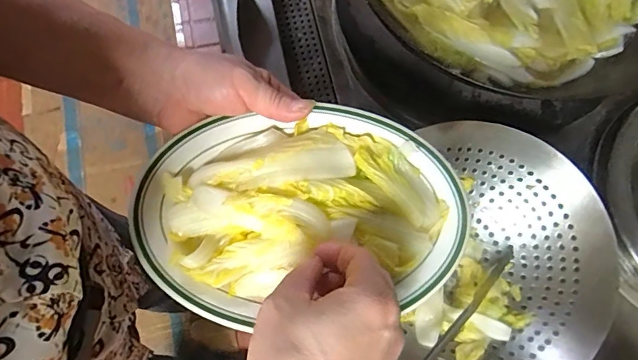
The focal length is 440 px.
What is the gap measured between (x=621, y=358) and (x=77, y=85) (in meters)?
0.639

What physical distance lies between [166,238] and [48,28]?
17.2 cm

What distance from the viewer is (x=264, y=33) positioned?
598 mm

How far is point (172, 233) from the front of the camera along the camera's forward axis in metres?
0.328

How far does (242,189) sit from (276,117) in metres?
0.062

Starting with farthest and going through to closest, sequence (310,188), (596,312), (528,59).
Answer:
(528,59), (596,312), (310,188)

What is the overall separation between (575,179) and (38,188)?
488 millimetres

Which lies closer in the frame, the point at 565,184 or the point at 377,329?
the point at 377,329

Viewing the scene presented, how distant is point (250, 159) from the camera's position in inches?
13.27

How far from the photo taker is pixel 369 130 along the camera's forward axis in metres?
0.361

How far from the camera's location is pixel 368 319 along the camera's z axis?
0.768ft

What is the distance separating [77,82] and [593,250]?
523 mm

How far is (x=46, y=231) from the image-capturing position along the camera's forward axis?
0.243m

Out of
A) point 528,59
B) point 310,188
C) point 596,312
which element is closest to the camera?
point 310,188

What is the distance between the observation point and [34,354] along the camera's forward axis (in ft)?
0.737

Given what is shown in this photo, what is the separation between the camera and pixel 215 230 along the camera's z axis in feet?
1.081

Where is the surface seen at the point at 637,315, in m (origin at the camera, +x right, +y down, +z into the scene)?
(0.389, 0.166, 0.540)

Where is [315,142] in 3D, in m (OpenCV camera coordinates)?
(-0.003, -0.030, 0.349)

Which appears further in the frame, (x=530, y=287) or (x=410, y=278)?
(x=530, y=287)

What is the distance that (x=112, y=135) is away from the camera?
134.3cm

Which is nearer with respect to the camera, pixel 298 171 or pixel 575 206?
pixel 298 171

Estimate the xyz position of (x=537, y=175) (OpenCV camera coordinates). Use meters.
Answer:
(0.245, -0.006, 0.494)

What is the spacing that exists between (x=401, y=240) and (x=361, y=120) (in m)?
0.102
